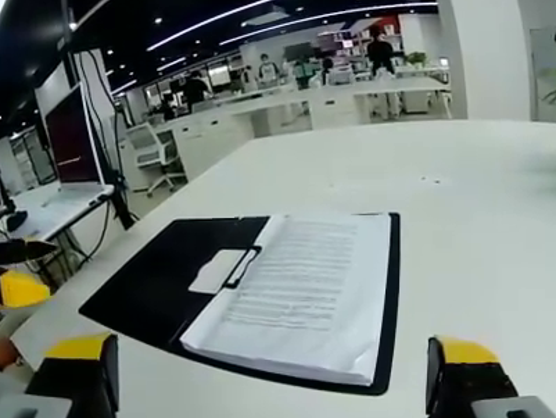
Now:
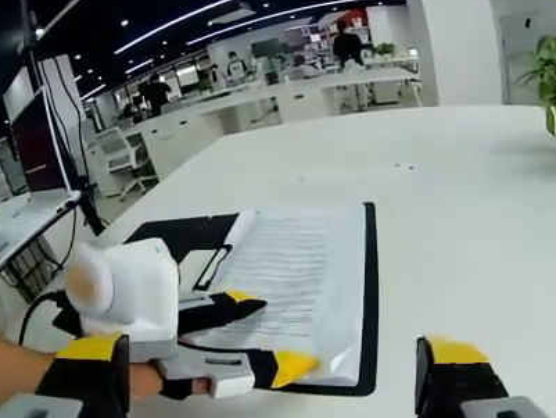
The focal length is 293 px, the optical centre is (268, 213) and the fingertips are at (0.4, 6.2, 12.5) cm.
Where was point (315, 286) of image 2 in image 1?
[338, 287]
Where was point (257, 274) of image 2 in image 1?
[283, 274]
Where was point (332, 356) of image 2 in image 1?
[350, 354]
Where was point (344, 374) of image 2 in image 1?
[360, 372]
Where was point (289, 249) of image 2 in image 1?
[315, 252]
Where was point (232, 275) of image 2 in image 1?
[260, 275]
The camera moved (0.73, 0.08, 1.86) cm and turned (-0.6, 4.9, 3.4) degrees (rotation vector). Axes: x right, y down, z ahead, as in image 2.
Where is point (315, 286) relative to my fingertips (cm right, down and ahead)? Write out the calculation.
Match in image 1: (338, 287)
Lens distortion: small
Corrected for the turn = (338, 287) rotated by (0.6, -4.9, -3.4) degrees = (316, 279)
Shift in y = 279 - 286 = -7 px, too small to triangulate
Depth by eye ~ 31.6 cm
Right of the camera ~ 5.3 cm
Down from the camera ~ 8.1 cm
Offset = (right, down, depth) - fingertips = (5.3, 8.1, 31.6) - (0.4, 6.2, 12.5) = (4.9, 1.9, 19.1) cm
Between the fingers? no
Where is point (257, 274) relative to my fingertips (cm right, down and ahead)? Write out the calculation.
Match in image 1: (283, 274)
Lens distortion: small
Corrected for the turn = (283, 274) rotated by (0.6, -4.9, -3.4) degrees = (261, 270)
Shift in x = 261 - 257 = 4 px, too small to triangulate
Depth by eye ~ 36.2 cm
Right of the camera = (x - centre x) * depth / focal length = (257 - 268) * 36.2 / 293 = -1.4 cm
Down from the camera = (y - centre y) * depth / focal length = (274 - 213) * 36.2 / 293 = 7.5 cm
Offset = (right, down, depth) - fingertips = (-1.4, 7.5, 36.2) - (0.4, 6.2, 12.5) = (-1.8, 1.3, 23.7) cm
Between the fingers? no
